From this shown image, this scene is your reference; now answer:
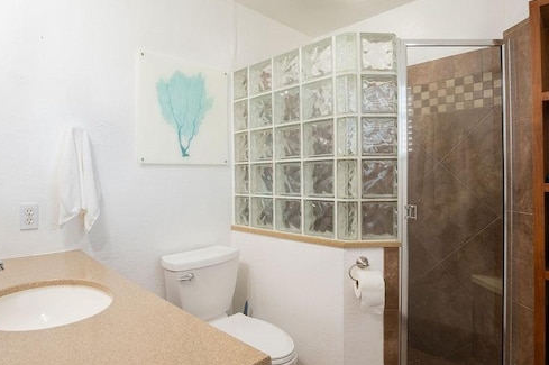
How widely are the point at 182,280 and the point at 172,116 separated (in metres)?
0.89

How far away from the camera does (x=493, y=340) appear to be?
178cm

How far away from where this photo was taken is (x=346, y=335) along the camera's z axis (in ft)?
5.21

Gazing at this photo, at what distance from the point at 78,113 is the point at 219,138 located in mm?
819

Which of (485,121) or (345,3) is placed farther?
(345,3)

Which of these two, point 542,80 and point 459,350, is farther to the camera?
point 459,350

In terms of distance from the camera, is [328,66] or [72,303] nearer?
[72,303]

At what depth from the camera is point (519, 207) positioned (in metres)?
1.66

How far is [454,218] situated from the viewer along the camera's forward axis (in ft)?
6.25

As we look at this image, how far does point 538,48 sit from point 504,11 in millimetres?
596

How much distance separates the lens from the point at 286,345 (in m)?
1.48

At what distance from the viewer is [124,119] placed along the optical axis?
1591 millimetres

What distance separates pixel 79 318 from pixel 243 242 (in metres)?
1.13

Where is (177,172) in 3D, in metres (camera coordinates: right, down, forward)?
(-0.57, -0.06, 1.82)

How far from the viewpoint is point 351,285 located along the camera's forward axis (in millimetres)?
1583

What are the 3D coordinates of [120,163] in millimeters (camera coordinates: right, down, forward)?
(-794, -98, 1581)

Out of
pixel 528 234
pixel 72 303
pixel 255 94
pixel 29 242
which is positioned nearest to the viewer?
pixel 72 303

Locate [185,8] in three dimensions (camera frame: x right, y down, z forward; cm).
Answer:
(-54, -104, 186)

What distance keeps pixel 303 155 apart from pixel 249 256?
0.74m

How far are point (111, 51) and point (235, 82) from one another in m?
0.79

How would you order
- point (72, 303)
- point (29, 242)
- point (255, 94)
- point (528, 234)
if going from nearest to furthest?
point (72, 303)
point (29, 242)
point (528, 234)
point (255, 94)

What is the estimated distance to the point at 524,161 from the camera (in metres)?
1.63

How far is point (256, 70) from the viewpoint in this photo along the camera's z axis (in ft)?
6.54
